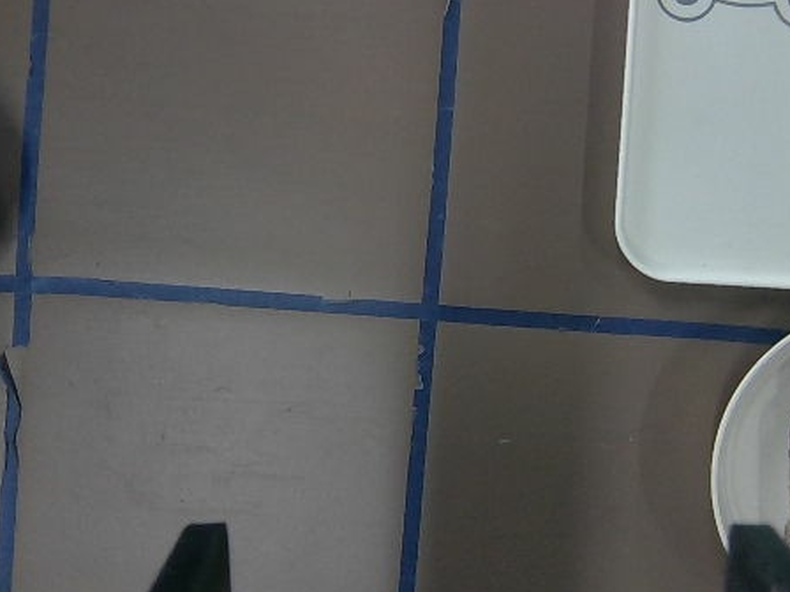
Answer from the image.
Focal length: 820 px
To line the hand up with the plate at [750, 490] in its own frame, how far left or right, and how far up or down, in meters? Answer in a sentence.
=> Aligning the claw with the plate at [750, 490] in the gripper's own frame takes 0.191 m right and 0.120 m down.
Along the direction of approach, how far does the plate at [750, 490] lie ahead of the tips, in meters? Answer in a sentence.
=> Ignoring sideways offset, the plate at [750, 490] is ahead of the fingertips along the tool axis by 0.315 m.
